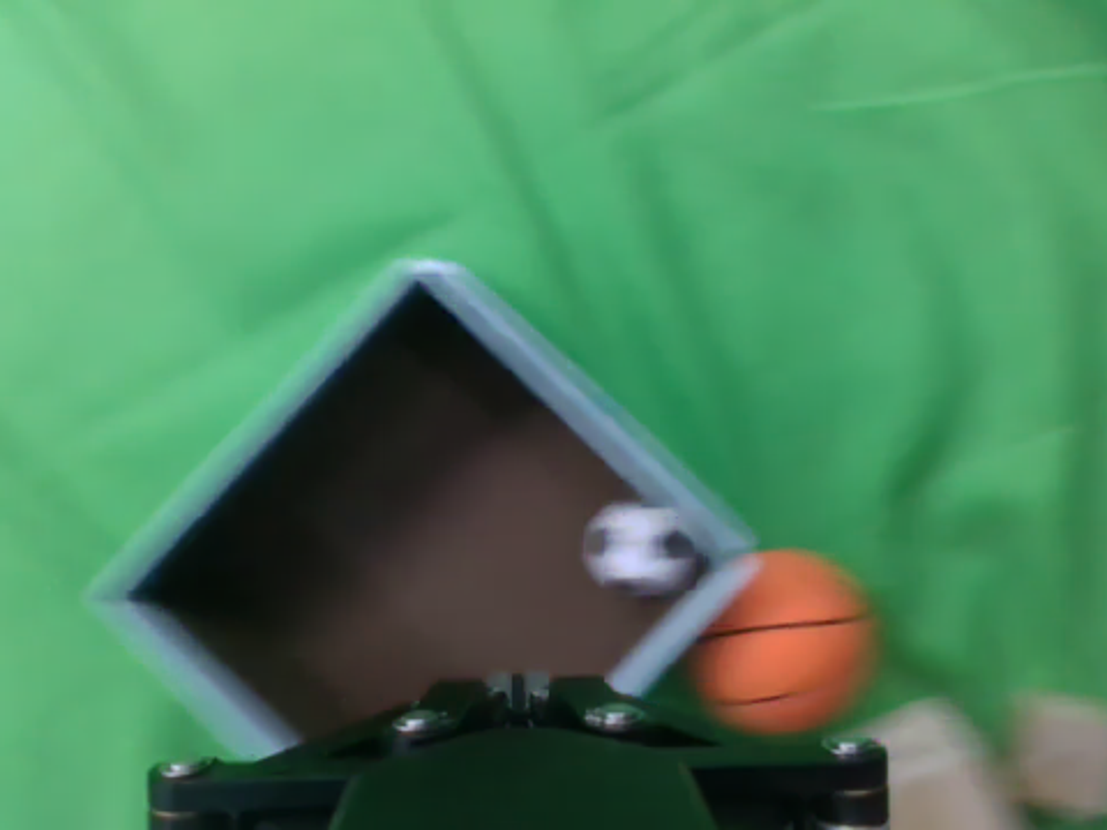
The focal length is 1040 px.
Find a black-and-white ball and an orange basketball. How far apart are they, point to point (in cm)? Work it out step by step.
Black-and-white ball: at (646, 563), depth ≈ 35.5 cm
Orange basketball: at (785, 653), depth ≈ 33.2 cm
Offset across the image ≈ 4.8 cm
Depth offset = 35.5 - 33.2 = 2.3 cm
Distance = sqrt(offset across the image^2 + depth offset^2) = sqrt(4.8^2 + 2.3^2) = 5.3 cm
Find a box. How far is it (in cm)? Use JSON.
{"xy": [354, 568], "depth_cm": 39.9}
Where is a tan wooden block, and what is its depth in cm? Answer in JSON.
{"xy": [1075, 736], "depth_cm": 36.0}
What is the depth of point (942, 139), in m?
0.382
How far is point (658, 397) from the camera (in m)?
0.391
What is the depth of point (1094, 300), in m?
0.377
